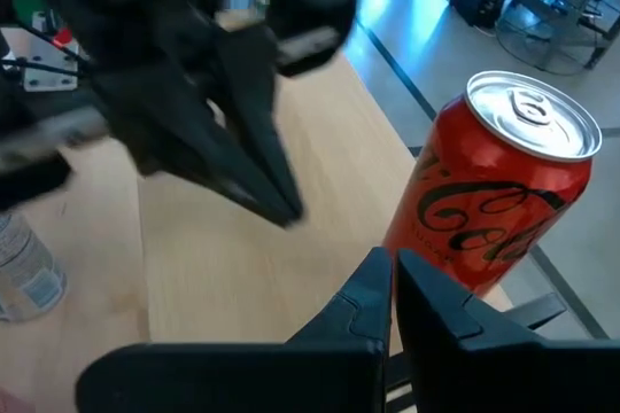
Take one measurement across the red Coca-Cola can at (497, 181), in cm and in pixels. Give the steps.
Physical size ≈ 5.8 cm
Endpoints: (425, 147), (562, 212)
Size in pixels = √((562 − 425)² + (212 − 147)²) = 152 px
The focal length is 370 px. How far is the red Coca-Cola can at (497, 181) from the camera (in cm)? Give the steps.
Distance = focal length × physical size ÷ size in pixels = 370 × 5.8 ÷ 152 = 14.1 cm
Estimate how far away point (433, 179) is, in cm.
15.1
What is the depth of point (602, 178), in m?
2.057
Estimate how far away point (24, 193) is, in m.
0.153
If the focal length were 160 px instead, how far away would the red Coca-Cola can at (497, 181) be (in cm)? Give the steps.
Distance = focal length × physical size ÷ size in pixels = 160 × 5.8 ÷ 152 = 6.1 cm
